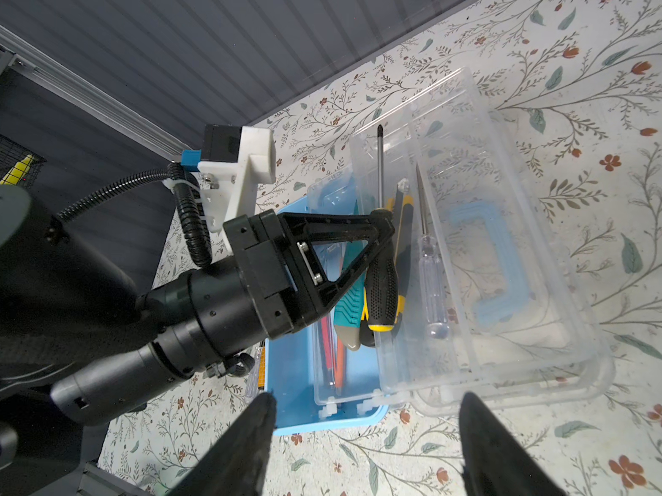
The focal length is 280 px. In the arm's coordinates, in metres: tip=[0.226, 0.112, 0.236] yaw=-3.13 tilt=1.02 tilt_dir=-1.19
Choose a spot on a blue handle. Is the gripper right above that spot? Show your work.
Blue handle: at (506, 256)
Spot straight below the gripper: (485, 397)
Offset right in the picture ≈ 0.044 m
Offset up in the picture ≈ 0.126 m
Picture right, in the arm's axes = (cos(yaw), sin(yaw)) = (cos(-3.13), sin(-3.13)) = (-1.000, -0.012)
Picture up, in the arm's axes = (-sin(yaw), cos(yaw)) = (0.012, -1.000)
Move = offset right × picture right + offset up × picture up = 0.044 × (-1.000, -0.012) + 0.126 × (0.012, -1.000) = (-0.042, -0.127) m
New position = tip + move = (0.226, 0.112) + (-0.042, -0.127) = (0.184, -0.015) m
Length of the move = √((-0.042)² + (-0.127)²) = 0.134 m
Lined up (within 0.02 m)? 0.134 ≥ 0.02, so no
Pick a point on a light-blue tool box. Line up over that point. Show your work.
Light-blue tool box: at (292, 385)
Spot straight below the gripper: (485, 397)
Offset right in the picture ≈ -0.218 m
Offset up in the picture ≈ 0.015 m
Picture right, in the arm's axes = (cos(yaw), sin(yaw)) = (cos(-3.13), sin(-3.13)) = (-1.000, -0.012)
Picture up, in the arm's axes = (-sin(yaw), cos(yaw)) = (0.012, -1.000)
Move = offset right × picture right + offset up × picture up = -0.218 × (-1.000, -0.012) + 0.015 × (0.012, -1.000) = (0.218, -0.012) m
New position = tip + move = (0.226, 0.112) + (0.218, -0.012) = (0.444, 0.100) m
Length of the move = √(0.218² + (-0.012)²) = 0.218 m
Lined up before moving (within 0.02 m)? 0.218 ≥ 0.02, so no
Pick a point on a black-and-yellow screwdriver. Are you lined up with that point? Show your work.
Black-and-yellow screwdriver: at (382, 281)
Spot straight below the gripper: (485, 397)
Offset right in the picture ≈ -0.036 m
Offset up in the picture ≈ 0.075 m
Picture right, in the arm's axes = (cos(yaw), sin(yaw)) = (cos(-3.13), sin(-3.13)) = (-1.000, -0.012)
Picture up, in the arm's axes = (-sin(yaw), cos(yaw)) = (0.012, -1.000)
Move = offset right × picture right + offset up × picture up = -0.036 × (-1.000, -0.012) + 0.075 × (0.012, -1.000) = (0.037, -0.075) m
New position = tip + move = (0.226, 0.112) + (0.037, -0.075) = (0.263, 0.037) m
Length of the move = √(0.037² + (-0.075)²) = 0.084 m
Lined up (within 0.02 m)? 0.084 ≥ 0.02, so no
